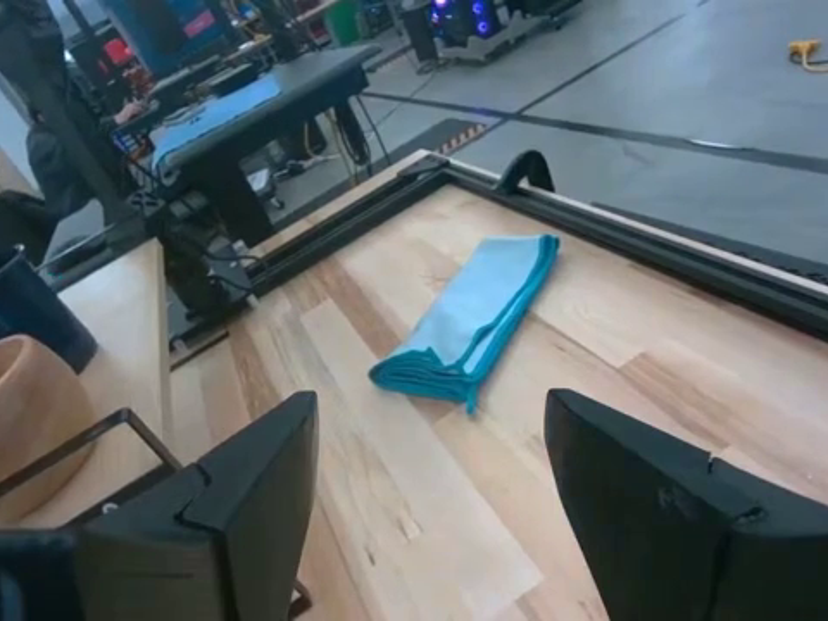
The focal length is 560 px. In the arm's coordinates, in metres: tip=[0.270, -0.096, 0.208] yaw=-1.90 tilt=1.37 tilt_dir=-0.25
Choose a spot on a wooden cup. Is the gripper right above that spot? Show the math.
Wooden cup: at (2, 407)
Spot straight below the gripper: below the picture
Gap right in the picture: about -0.217 m
Gap up in the picture: about 0.117 m
Picture right, in the arm's axes = (cos(yaw), sin(yaw)) = (cos(-1.90), sin(-1.90)) = (-0.323, -0.946)
Picture up, in the arm's axes = (-sin(yaw), cos(yaw)) = (0.946, -0.323)
Move = gap right * picture right + gap up * picture up = -0.217 * (-0.323, -0.946) + 0.117 * (0.946, -0.323) = (0.181, 0.167) m
Target = tip + move = (0.270, -0.096) + (0.181, 0.167) = (0.451, 0.071) m
Length of the move = sqrt(0.181^2 + 0.167^2) = 0.246 m
Lined up (within 0.02 m)? 0.246 >= 0.02, so no
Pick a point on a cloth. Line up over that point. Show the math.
Cloth: at (442, 361)
Spot straight below the gripper: below the picture
Gap right in the picture: about -0.036 m
Gap up in the picture: about 0.282 m
Picture right, in the arm's axes = (cos(yaw), sin(yaw)) = (cos(-1.90), sin(-1.90)) = (-0.323, -0.946)
Picture up, in the arm's axes = (-sin(yaw), cos(yaw)) = (0.946, -0.323)
Move = gap right * picture right + gap up * picture up = -0.036 * (-0.323, -0.946) + 0.282 * (0.946, -0.323) = (0.278, -0.057) m
Target = tip + move = (0.270, -0.096) + (0.278, -0.057) = (0.548, -0.153) m
Length of the move = sqrt(0.278^2 + (-0.057)^2) = 0.284 m
Lined up already (within 0.02 m)? 0.284 >= 0.02, so no
